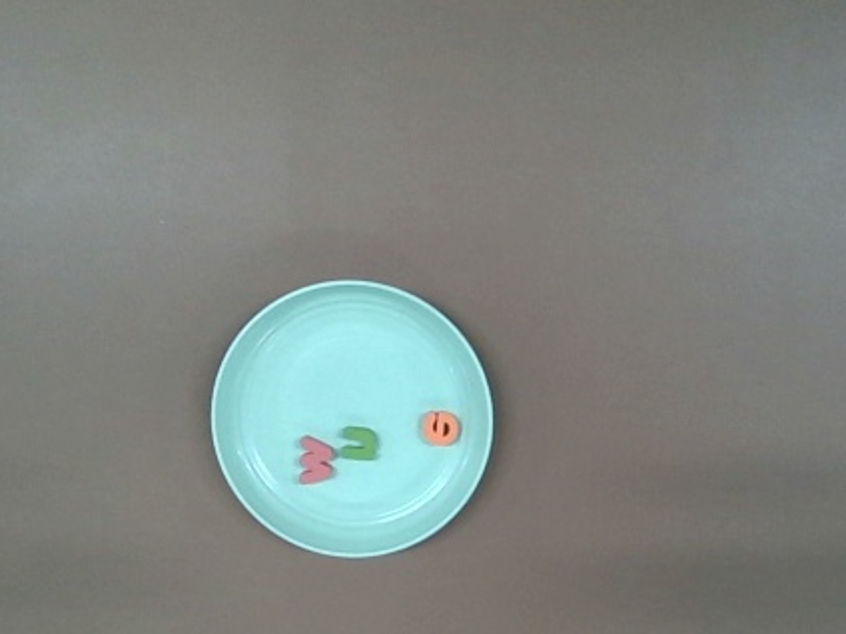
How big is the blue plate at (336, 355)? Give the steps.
Physical size ≈ 19.8 cm
Edges: (212, 419), (491, 419)
Size in pixels = 491 − 212 = 279 px
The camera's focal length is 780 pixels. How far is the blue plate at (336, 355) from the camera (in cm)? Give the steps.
Distance = focal length × physical size / size in pixels = 780 × 19.8 / 279 = 55.4 cm
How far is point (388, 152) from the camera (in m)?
0.536
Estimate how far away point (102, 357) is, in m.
0.571
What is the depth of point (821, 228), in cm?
53.2
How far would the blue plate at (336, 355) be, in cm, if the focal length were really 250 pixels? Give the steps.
Distance = focal length × physical size / size in pixels = 250 × 19.8 / 279 = 17.7 cm
